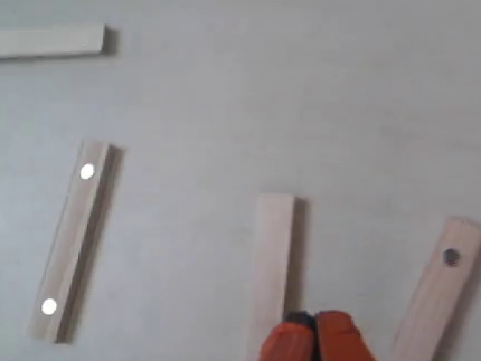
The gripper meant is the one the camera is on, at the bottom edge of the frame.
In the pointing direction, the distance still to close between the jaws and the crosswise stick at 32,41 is 0.25m.
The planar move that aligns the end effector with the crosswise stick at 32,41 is 0.17m to the left and 0.05m up.
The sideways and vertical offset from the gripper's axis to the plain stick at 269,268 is 0.02m to the left and 0.05m down.
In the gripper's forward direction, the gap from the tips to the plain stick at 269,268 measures 0.14m.
